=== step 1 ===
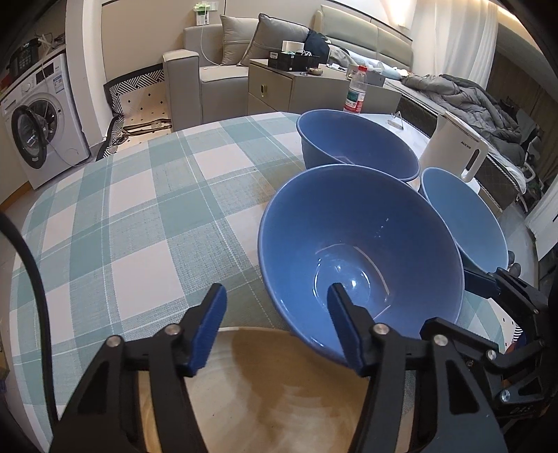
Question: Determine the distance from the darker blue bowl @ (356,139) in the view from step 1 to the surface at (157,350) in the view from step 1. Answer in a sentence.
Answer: The Euclidean distance from the darker blue bowl @ (356,139) in the view from step 1 to the surface at (157,350) in the view from step 1 measures 34.2 cm.

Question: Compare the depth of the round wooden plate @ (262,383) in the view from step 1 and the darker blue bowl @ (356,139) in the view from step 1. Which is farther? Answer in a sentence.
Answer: Between the round wooden plate @ (262,383) in the view from step 1 and the darker blue bowl @ (356,139) in the view from step 1, the object deeper in the scene is the darker blue bowl.

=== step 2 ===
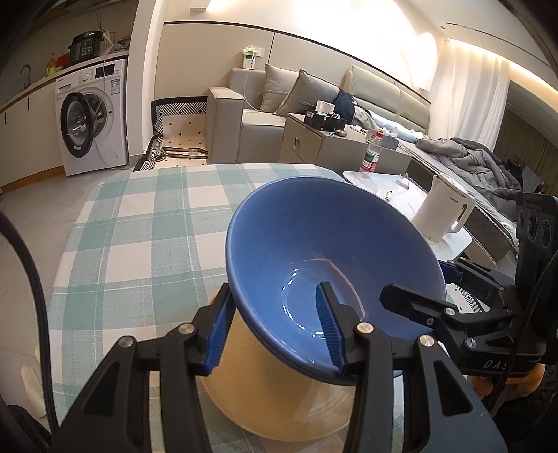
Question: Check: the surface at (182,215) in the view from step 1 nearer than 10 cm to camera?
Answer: No.

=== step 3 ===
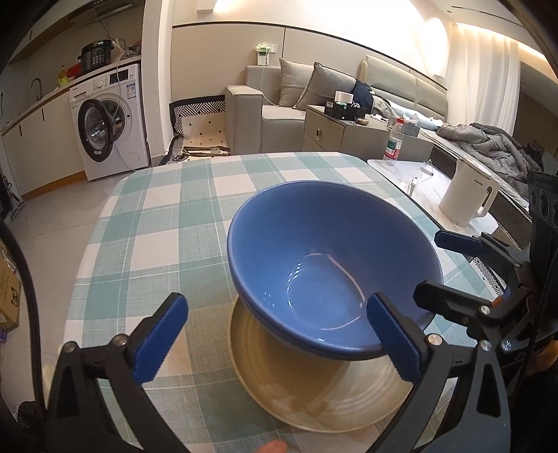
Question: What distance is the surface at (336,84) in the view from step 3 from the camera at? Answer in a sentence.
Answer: The z-distance from the camera to the surface at (336,84) in the view from step 3 is 130.2 cm.

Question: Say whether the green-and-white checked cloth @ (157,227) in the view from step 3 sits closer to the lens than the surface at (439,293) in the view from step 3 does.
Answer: No.

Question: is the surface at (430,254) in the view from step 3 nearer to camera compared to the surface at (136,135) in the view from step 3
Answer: Yes.

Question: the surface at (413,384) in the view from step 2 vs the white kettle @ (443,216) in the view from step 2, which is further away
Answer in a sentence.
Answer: Seen from the camera, of the surface at (413,384) in the view from step 2 and the white kettle @ (443,216) in the view from step 2 the further one is the white kettle @ (443,216) in the view from step 2.

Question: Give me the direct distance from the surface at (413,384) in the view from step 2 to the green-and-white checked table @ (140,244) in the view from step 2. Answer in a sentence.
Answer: A string stretched from the surface at (413,384) in the view from step 2 to the green-and-white checked table @ (140,244) in the view from step 2 would measure 34.3 cm.

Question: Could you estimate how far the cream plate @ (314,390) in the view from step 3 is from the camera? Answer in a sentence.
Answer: From the lens, the cream plate @ (314,390) in the view from step 3 is about 14.3 cm away.

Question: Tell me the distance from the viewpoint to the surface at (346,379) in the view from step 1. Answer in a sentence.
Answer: The distance between the camera and the surface at (346,379) in the view from step 1 comes out to 12.7 cm.

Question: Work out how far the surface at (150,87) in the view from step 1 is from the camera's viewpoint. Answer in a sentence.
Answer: The surface at (150,87) in the view from step 1 lies at roughly 125.0 cm from the camera.

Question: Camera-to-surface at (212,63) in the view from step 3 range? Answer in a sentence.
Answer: Along the camera's viewing axis, the surface at (212,63) in the view from step 3 is 136.2 cm out.

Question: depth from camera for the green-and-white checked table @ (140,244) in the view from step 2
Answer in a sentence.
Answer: The estimated depth of the green-and-white checked table @ (140,244) in the view from step 2 from the camera is 27.5 cm.

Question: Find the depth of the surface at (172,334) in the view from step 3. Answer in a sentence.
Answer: The camera is separated from the surface at (172,334) in the view from step 3 by 8.1 cm.

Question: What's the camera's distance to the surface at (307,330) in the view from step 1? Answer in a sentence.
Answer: The surface at (307,330) in the view from step 1 lies at roughly 10.4 cm from the camera.

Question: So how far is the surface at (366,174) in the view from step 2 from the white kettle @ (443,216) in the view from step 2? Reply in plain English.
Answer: Straight-line distance, the surface at (366,174) in the view from step 2 to the white kettle @ (443,216) in the view from step 2: 40.9 cm.

